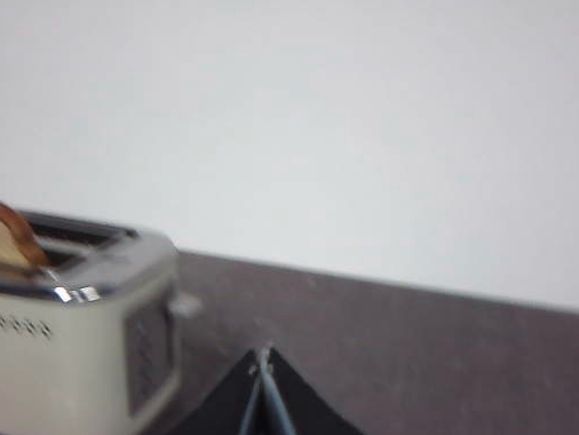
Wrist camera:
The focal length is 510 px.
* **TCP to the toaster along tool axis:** 0.247m.
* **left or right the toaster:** Left.
